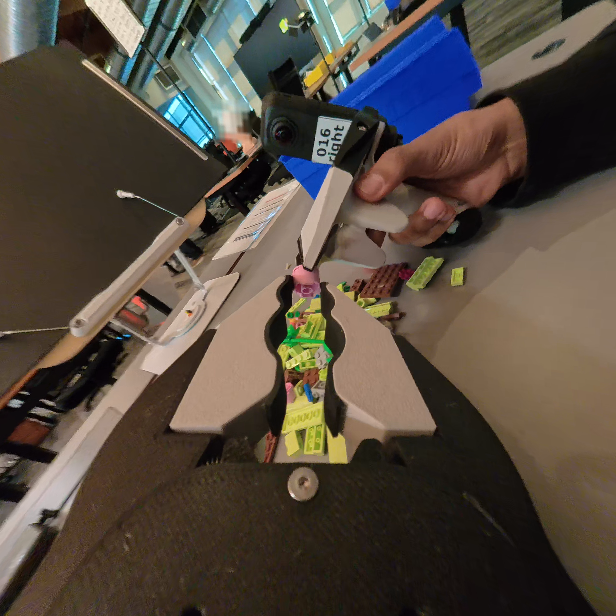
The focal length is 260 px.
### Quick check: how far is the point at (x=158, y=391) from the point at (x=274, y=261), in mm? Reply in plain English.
roughly 396 millimeters

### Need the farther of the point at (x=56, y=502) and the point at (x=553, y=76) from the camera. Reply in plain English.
the point at (x=56, y=502)

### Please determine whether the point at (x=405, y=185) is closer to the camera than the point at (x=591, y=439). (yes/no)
No

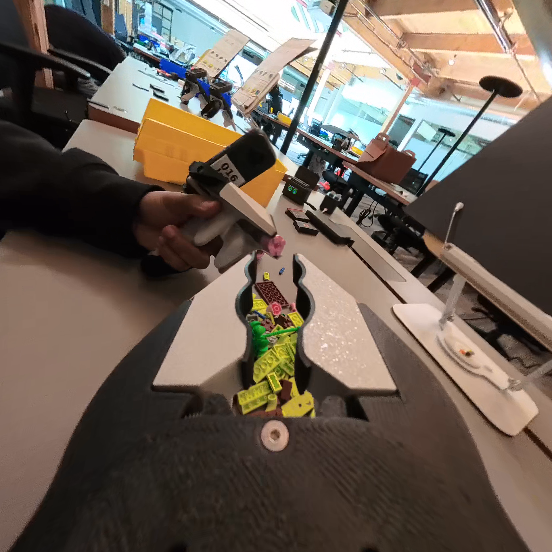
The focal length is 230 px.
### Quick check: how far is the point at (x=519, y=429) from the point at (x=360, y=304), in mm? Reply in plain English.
roughly 415 millimeters

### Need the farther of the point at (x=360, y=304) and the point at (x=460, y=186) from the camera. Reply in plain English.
the point at (x=460, y=186)

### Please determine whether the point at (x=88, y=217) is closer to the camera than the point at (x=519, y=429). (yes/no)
Yes

